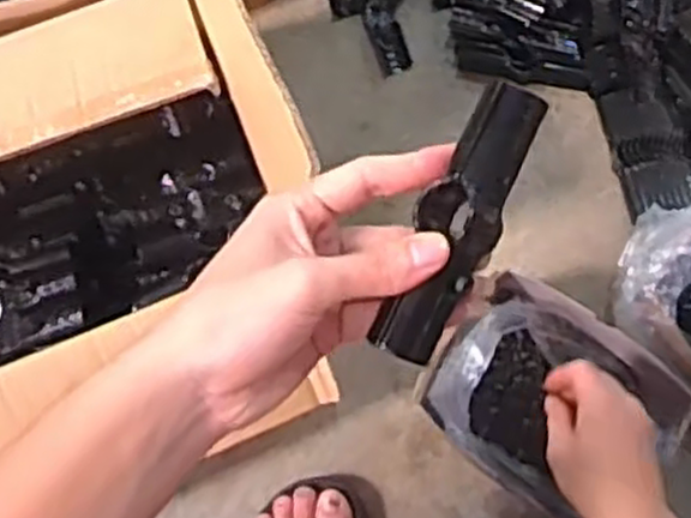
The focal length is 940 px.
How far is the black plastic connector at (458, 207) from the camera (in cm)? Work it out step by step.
Opposite edges: (511, 82), (405, 360)
Real size ≈ 13.2 cm
Size in pixels = √((511 − 405)² + (360 − 82)²) = 298 px
Depth = focal length × real size ÷ size in pixels = 940 × 13.2 ÷ 298 = 41.6 cm
